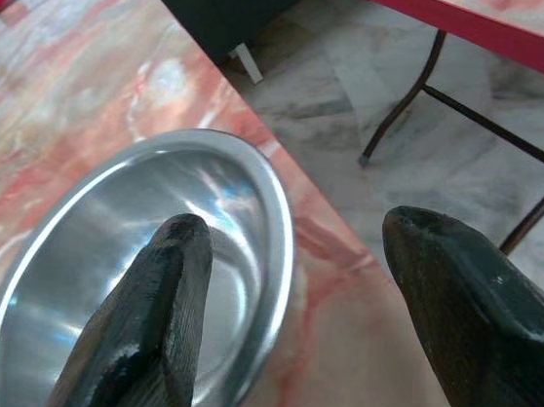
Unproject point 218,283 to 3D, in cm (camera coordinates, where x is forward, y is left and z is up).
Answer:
(15.6, 2.2, -3.3)

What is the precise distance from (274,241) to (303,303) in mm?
37

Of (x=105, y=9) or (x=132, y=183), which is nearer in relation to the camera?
(x=132, y=183)

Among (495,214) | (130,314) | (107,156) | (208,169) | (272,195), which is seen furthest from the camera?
(495,214)

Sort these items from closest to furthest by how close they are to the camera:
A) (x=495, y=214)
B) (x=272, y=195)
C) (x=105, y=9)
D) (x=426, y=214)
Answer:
(x=426, y=214) < (x=272, y=195) < (x=105, y=9) < (x=495, y=214)

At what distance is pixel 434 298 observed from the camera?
7.8cm

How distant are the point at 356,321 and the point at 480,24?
151 millimetres

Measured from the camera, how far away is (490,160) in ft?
3.180

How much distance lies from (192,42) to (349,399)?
0.897 feet

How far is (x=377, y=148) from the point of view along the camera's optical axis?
114.2 cm

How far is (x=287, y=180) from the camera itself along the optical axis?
172 millimetres

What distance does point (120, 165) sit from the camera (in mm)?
167

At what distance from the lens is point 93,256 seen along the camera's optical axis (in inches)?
6.82

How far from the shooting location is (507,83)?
1083mm

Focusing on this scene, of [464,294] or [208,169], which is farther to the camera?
[208,169]

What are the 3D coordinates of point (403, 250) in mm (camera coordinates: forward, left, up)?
(92, -31, -11)

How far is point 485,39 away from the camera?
0.611 feet

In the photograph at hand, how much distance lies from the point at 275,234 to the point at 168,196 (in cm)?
7.3

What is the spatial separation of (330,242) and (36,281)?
0.123 metres

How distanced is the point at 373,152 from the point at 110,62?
0.901 m

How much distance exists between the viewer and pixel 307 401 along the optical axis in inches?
4.76

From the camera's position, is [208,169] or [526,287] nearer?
[526,287]

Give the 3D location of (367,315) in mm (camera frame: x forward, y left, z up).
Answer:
(128, -31, -37)
